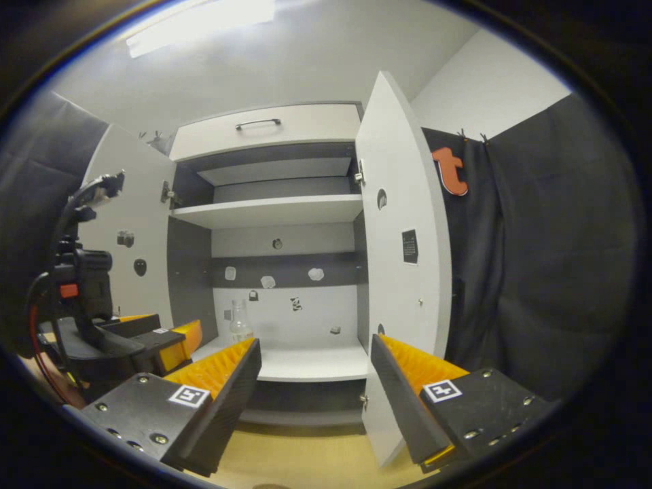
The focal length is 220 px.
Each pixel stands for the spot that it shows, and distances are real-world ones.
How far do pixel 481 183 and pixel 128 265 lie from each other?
4.452 feet

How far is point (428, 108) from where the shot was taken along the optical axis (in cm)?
150.6

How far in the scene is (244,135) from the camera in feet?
1.46

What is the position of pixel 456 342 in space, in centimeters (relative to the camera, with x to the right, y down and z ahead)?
(62.9, 51.6, 79.6)

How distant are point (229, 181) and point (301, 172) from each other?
245mm

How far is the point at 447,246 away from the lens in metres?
0.18

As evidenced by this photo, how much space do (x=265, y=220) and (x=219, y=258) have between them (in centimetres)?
23.2

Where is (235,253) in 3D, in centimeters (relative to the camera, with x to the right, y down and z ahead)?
(-29.9, 3.4, 67.4)

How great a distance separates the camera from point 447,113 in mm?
1256

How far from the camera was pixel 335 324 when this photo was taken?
682 mm

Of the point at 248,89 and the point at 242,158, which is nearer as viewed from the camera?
the point at 242,158

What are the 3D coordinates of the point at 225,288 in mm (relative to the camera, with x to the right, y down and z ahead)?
(-335, 166, 661)

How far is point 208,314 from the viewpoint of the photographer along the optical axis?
59.0 centimetres

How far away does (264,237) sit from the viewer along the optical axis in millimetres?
689

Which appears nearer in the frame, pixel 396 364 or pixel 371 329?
pixel 396 364

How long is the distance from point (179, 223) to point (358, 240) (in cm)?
50.3

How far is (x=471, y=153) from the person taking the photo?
884 millimetres

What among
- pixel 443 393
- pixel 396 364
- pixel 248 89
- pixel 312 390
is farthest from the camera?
pixel 248 89

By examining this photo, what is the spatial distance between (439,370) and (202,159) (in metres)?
0.62

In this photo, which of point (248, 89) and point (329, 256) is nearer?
point (329, 256)

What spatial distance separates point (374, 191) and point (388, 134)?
0.412 feet

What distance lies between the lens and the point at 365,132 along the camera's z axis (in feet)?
1.24

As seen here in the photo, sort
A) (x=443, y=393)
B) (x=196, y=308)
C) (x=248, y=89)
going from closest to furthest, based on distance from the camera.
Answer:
1. (x=443, y=393)
2. (x=196, y=308)
3. (x=248, y=89)
